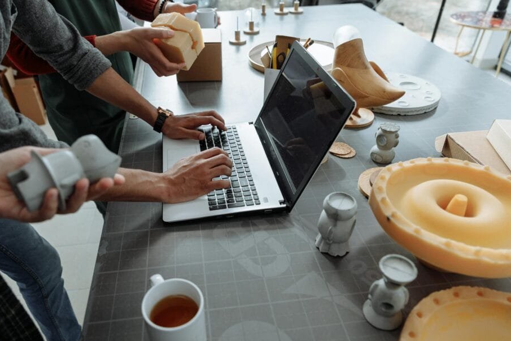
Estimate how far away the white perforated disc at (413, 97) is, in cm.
120.1
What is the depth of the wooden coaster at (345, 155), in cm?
98.7
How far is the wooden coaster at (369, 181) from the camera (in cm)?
87.9
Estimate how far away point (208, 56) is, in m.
1.41
